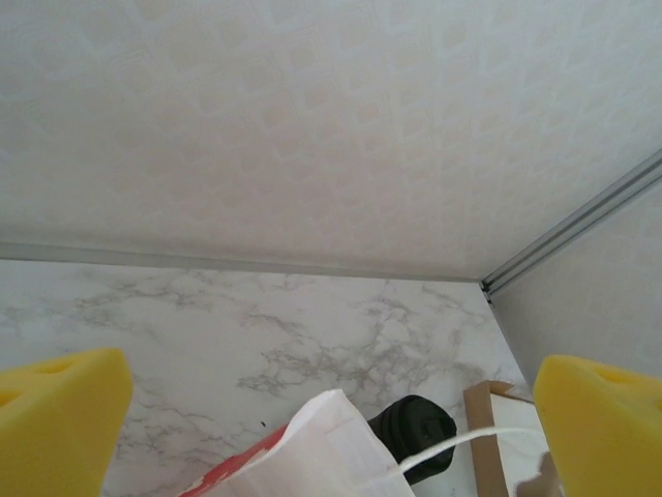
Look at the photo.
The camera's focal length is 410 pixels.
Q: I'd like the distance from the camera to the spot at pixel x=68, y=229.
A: Approximately 19.3in.
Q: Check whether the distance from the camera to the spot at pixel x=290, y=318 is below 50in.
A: Yes.
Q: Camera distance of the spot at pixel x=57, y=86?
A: Approximately 13.4in.
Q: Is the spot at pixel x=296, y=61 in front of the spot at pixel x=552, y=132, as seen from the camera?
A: Yes.
